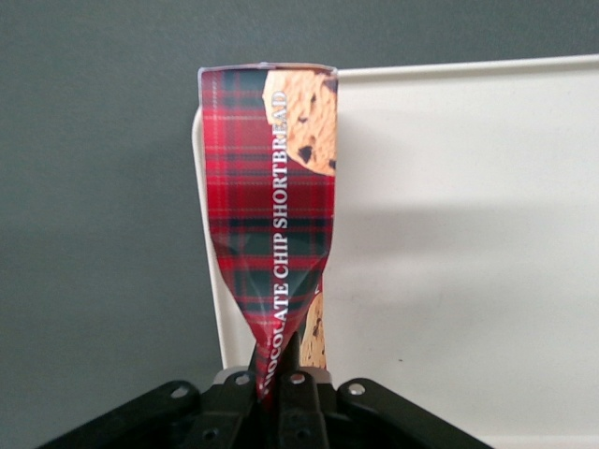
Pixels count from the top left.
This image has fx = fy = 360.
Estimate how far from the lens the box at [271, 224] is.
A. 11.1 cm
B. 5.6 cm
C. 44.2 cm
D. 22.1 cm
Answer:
A
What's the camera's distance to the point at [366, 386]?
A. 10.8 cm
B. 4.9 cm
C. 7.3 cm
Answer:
A
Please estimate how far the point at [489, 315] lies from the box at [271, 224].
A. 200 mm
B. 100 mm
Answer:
A
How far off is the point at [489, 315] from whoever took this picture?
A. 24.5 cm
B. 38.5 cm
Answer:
A
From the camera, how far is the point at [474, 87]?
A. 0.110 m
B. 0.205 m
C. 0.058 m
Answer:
B
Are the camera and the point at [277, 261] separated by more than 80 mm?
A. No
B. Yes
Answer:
B
